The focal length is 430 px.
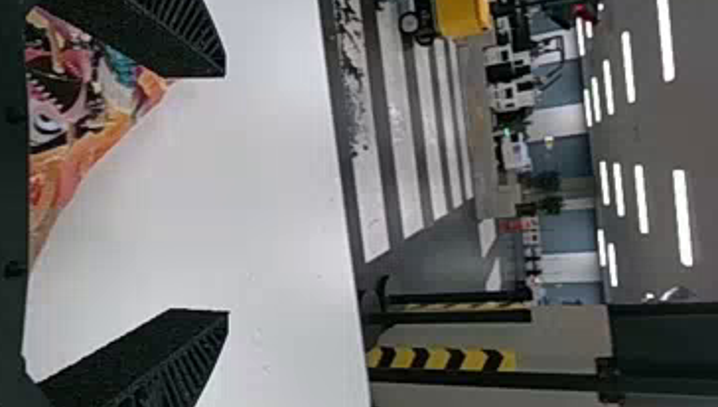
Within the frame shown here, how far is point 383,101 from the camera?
3.008 meters

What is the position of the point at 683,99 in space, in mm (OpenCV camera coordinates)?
(3866, -1234, 4789)

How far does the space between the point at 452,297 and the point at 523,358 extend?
1.938ft

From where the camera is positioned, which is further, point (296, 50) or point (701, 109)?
point (701, 109)

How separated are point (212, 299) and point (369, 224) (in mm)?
2239

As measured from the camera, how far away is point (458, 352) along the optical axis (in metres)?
2.199

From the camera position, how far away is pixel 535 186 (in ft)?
43.588

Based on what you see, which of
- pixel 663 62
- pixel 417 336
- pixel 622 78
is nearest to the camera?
pixel 417 336

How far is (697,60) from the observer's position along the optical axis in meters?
4.231

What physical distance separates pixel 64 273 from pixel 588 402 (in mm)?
2258

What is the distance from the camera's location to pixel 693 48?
4315mm

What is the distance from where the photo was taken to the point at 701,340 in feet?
3.897

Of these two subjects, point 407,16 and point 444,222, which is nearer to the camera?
point 407,16

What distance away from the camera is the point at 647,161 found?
6.571 metres

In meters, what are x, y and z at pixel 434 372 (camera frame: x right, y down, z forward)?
(0.257, 0.569, 1.443)

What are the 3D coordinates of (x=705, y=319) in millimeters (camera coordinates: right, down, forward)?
(1023, 343, 1200)

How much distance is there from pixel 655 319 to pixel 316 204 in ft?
4.119

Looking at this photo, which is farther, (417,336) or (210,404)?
(417,336)

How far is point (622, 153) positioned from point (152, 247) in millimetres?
10019

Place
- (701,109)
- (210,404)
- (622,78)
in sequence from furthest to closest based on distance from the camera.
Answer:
(622,78)
(701,109)
(210,404)

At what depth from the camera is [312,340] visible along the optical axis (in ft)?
1.627

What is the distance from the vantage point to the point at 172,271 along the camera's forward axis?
331mm

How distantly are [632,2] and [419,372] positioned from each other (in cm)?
750.3
